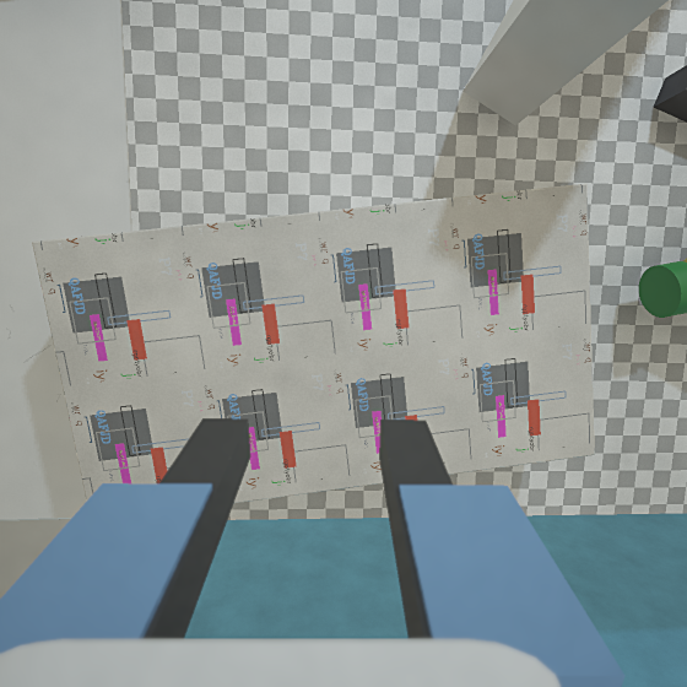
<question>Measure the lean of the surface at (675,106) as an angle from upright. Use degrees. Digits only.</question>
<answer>0</answer>
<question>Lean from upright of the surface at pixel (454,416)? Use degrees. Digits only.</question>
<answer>90</answer>
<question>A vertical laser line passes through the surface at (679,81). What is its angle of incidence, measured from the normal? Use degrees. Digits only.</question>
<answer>90</answer>
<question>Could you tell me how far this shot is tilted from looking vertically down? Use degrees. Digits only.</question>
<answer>8</answer>
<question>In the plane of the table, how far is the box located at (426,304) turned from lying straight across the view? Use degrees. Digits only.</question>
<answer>6</answer>
